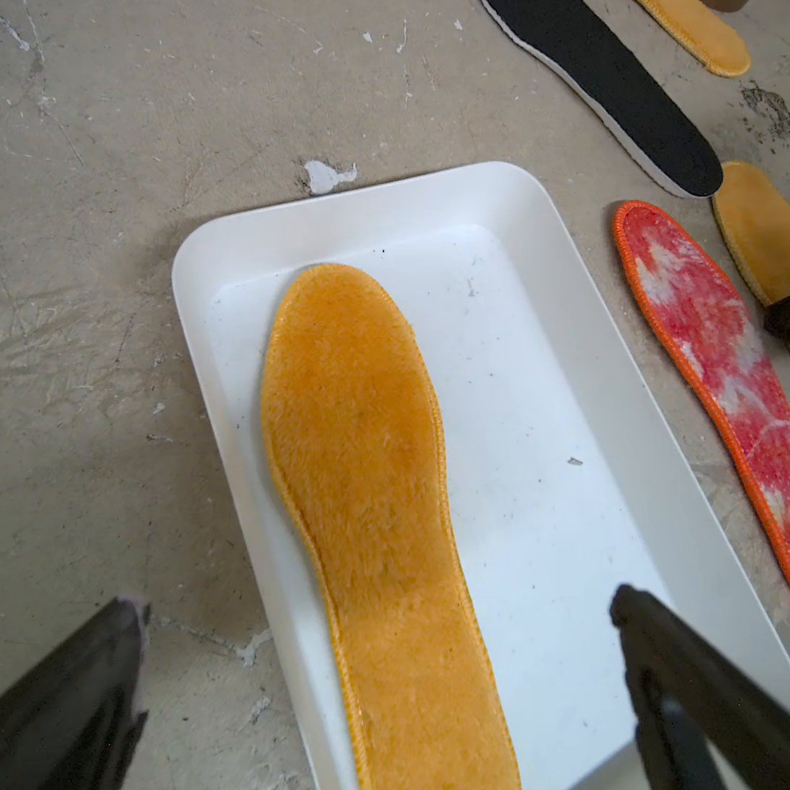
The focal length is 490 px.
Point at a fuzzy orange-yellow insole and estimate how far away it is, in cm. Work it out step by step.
Location: (352, 421)
Edge pixels: (308, 551), (449, 520)
Size in pixels = sqrt((449 - 308)^2 + (551 - 520)^2) = 144 px
Actual size ≈ 6.0 cm
Depth = focal length * actual size / size in pixels = 490 * 6.0 / 144 = 20.4 cm
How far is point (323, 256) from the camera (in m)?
0.248
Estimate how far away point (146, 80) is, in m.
0.264
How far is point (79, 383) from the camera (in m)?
0.205
